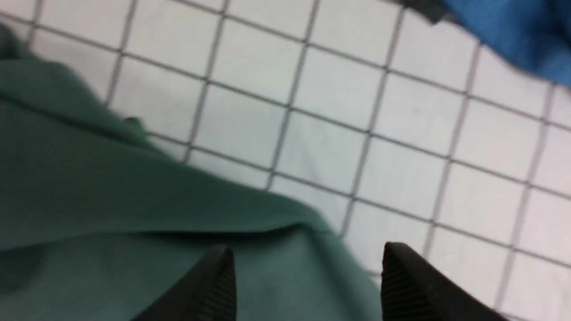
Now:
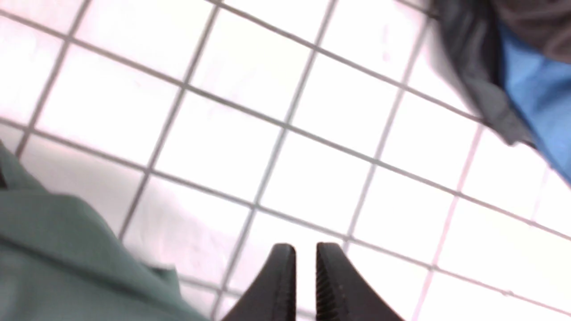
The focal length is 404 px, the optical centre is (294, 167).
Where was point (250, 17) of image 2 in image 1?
out of view
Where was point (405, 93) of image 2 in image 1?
out of view
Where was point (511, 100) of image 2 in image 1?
out of view
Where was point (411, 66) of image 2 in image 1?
out of view
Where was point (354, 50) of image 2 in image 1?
out of view
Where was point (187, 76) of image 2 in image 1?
out of view
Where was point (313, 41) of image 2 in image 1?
out of view
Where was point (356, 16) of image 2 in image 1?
out of view
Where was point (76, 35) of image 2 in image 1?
out of view
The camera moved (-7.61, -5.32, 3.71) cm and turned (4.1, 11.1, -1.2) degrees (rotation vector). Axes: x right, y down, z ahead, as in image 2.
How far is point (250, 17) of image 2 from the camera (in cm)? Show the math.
Match in image 1: out of view, so can't triangulate
Depth ≈ 20.1 cm
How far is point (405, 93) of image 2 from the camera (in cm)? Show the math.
Match in image 1: out of view, so can't triangulate
Depth ≈ 22.0 cm
